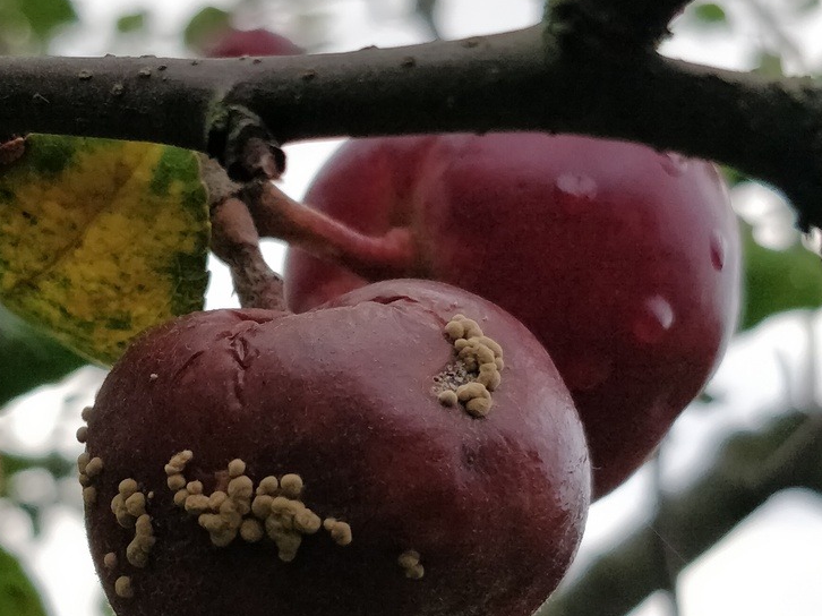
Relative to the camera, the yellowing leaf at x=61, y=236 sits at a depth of 31 cm.
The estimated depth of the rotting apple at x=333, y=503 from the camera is 29 cm.
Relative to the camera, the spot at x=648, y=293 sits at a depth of 34 cm.
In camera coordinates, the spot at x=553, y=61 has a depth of 29 cm.
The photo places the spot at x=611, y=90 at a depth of 30 cm.
